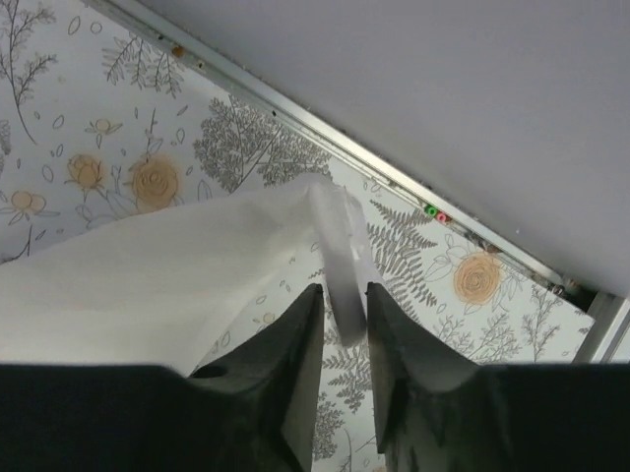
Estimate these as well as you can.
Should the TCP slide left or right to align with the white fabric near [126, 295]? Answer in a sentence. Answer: For alignment with the white fabric, the direction of travel is left.
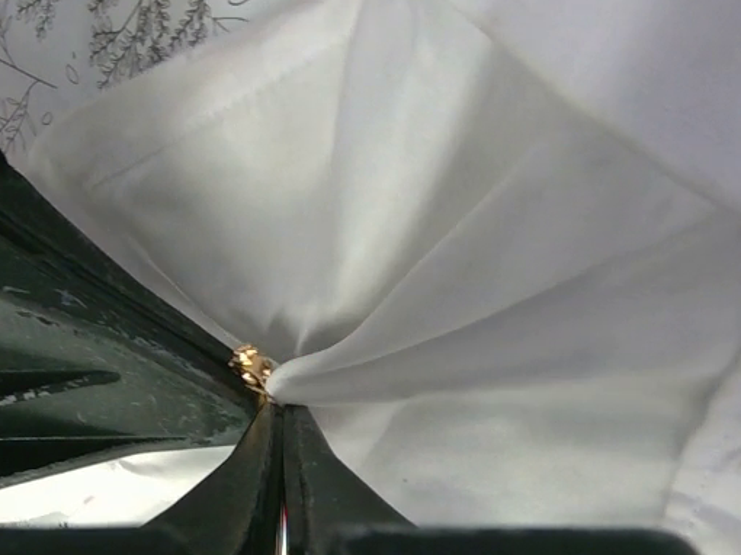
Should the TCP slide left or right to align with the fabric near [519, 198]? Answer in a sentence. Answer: For alignment with the fabric near [519, 198], the direction of travel is right.
